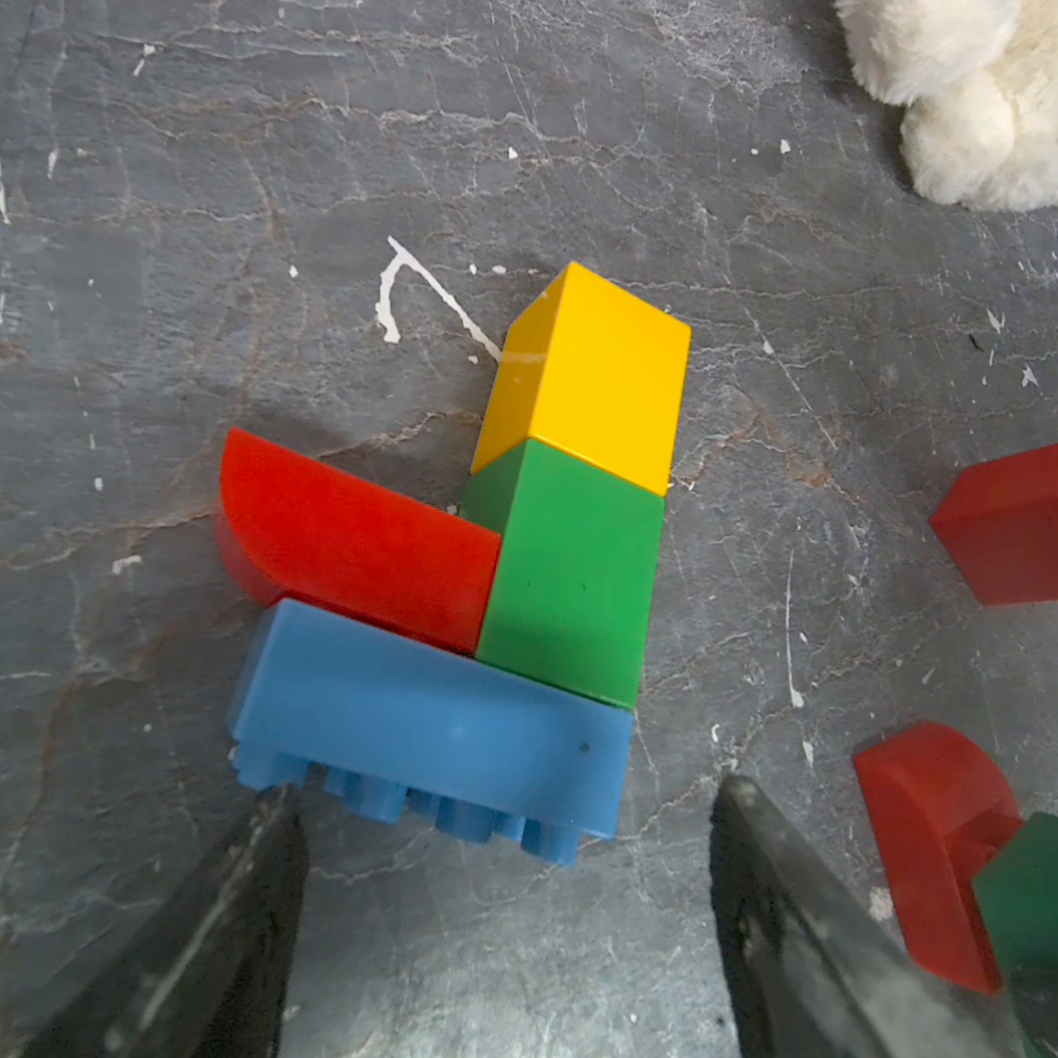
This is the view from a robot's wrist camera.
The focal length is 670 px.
The span of the red curved brick located at x=319, y=535 along its longest direction is 0.04 m.
